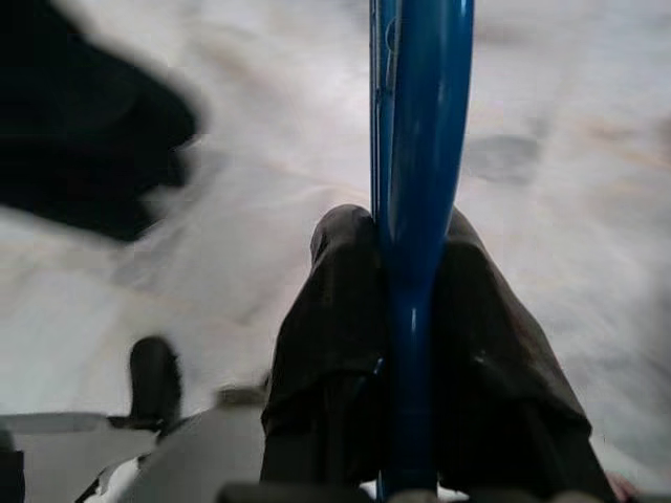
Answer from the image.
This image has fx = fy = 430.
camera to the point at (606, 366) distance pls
58.9 centimetres
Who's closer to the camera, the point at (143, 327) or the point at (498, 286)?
the point at (498, 286)
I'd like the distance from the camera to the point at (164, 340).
59.1 centimetres
